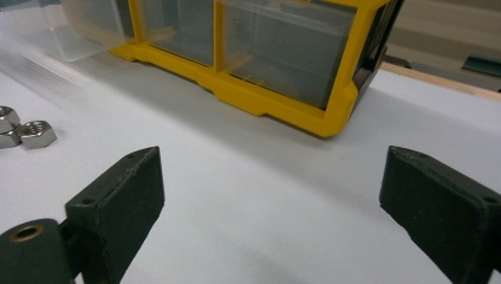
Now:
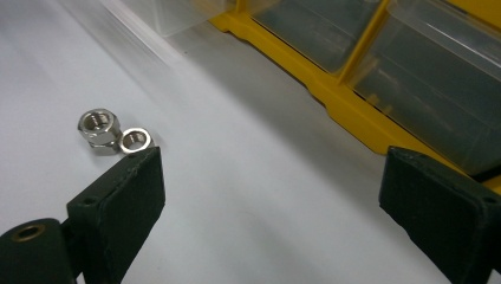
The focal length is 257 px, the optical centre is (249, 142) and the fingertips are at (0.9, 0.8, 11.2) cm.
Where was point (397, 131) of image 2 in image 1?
[271, 95]
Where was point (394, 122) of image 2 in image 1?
[267, 89]
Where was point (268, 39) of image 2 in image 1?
[163, 55]
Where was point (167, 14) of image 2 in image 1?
[69, 45]
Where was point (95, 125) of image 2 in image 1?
out of view
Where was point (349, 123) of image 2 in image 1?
[234, 99]
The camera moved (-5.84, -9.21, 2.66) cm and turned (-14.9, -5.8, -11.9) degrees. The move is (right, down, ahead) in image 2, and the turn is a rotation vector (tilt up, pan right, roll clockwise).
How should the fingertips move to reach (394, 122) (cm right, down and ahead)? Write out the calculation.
Match in image 1: (267, 89)
Lens distortion: small
Corrected for the turn = (267, 89) rotated by (14.9, 5.8, 11.9) degrees = (316, 21)
Shift in y = 21 − 122 = -101 px
Pixels from centre = 21 − 142 = -121 px
Depth = (focal length × move down − pixels from centre × move ahead) ÷ shift = (257 × (-9.21) − (-121) × 2.66) ÷ (-101) = (-2366.97 − (-321.86)) ÷ (-101) = -2045.11 ÷ (-101) = 20.2 cm
Right of the camera = (x − centre x) × depth ÷ focal length = (394 − 249) × 20.2 ÷ 257 = 11.4 cm
Down from the camera = (y − centre y) × depth ÷ focal length = (122 − 142) × 20.2 ÷ 257 = -1.6 cm
From the fingertips = (right, down, depth) − fingertips = (11.4, -1.6, 20.2) − (0.9, 0.8, 11.2) = (10.5, -2.4, 9.0) cm
If I closed now, would that point be between the fingertips? no
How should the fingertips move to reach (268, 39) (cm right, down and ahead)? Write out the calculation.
Match in image 1: (163, 55)
Lens distortion: small
Corrected for the turn = (163, 55) rotated by (14.9, 5.8, 11.9) degrees = (210, -41)
Shift in y = -41 − 39 = -80 px
Pixels from centre = -41 − 142 = -183 px
Depth = (focal length × move down − pixels from centre × move ahead) ÷ shift = (257 × (-9.21) − (-183) × 2.66) ÷ (-80) = (-2366.97 − (-486.78)) ÷ (-80) = -1880.19 ÷ (-80) = 23.5 cm
Right of the camera = (x − centre x) × depth ÷ focal length = (268 − 249) × 23.5 ÷ 257 = 1.7 cm
Down from the camera = (y − centre y) × depth ÷ focal length = (39 − 142) × 23.5 ÷ 257 = -9.4 cm
From the fingertips = (right, down, depth) − fingertips = (1.7, -9.4, 23.5) − (0.9, 0.8, 11.2) = (0.8, -10.2, 12.3) cm
If I closed now, would that point be between the fingertips? no
